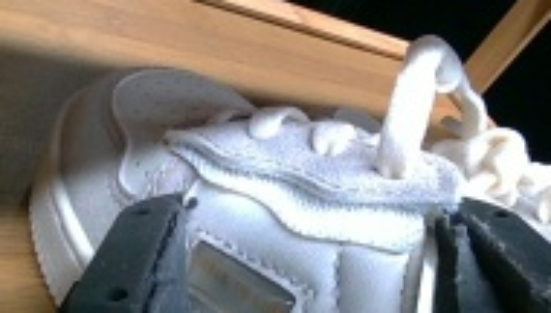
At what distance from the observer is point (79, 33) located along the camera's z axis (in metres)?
0.22

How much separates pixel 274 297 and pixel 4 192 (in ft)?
0.30

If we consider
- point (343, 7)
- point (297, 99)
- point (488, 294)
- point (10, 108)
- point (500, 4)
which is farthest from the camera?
point (343, 7)

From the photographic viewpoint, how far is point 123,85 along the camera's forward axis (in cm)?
14.9

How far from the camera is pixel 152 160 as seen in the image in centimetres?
11.4

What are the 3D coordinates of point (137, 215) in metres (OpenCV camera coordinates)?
(-0.020, 0.009, 0.092)

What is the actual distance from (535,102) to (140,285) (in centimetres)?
117.6

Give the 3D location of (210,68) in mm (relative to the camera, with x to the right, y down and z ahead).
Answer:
(-27, -36, 261)

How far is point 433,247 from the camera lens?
94mm

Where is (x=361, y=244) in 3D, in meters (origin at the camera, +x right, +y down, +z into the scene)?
(0.012, 0.013, 0.092)

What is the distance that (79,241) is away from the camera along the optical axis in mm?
115

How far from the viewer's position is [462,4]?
4.367 ft

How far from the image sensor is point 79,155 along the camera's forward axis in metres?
0.13

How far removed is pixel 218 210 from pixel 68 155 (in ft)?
0.16

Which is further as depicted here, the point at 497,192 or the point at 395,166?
the point at 497,192

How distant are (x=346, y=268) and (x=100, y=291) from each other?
0.122 feet

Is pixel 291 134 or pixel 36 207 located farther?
pixel 36 207

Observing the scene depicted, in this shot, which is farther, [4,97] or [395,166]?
[4,97]

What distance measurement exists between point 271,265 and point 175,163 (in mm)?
27

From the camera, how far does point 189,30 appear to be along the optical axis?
0.896ft

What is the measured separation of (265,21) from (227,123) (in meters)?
0.22

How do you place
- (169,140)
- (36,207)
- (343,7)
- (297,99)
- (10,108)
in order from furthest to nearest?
1. (343,7)
2. (297,99)
3. (10,108)
4. (36,207)
5. (169,140)

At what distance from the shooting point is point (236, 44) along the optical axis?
289 mm
